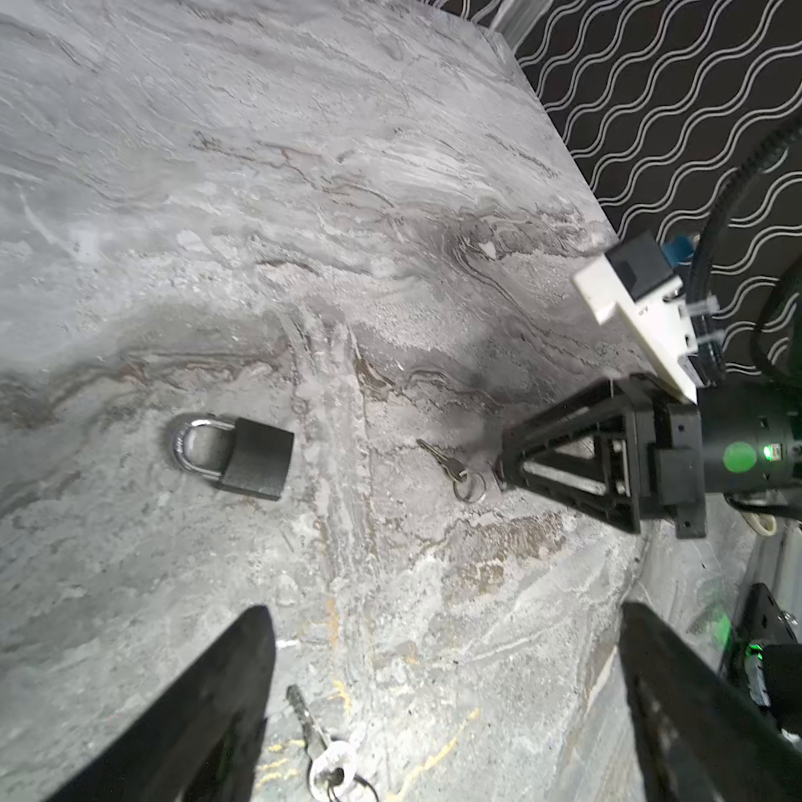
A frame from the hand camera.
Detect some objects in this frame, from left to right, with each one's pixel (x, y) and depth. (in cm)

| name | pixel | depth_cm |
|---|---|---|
| black padlock | [258, 463] | 20.9 |
| small metal key | [333, 772] | 19.1 |
| small metal key | [469, 487] | 29.6 |

